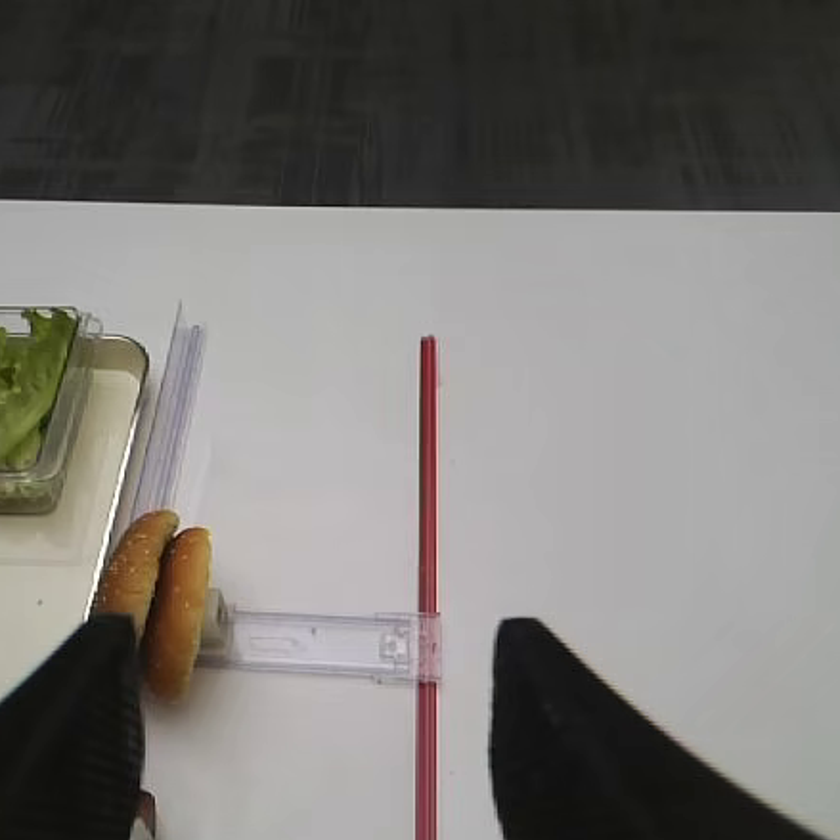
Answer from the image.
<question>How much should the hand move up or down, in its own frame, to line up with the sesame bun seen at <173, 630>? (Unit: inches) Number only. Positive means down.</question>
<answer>+7.1</answer>
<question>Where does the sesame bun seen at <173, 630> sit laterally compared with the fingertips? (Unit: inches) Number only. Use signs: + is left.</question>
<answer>+2.6</answer>
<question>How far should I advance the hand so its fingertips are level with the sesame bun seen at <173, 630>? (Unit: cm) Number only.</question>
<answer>28.1</answer>
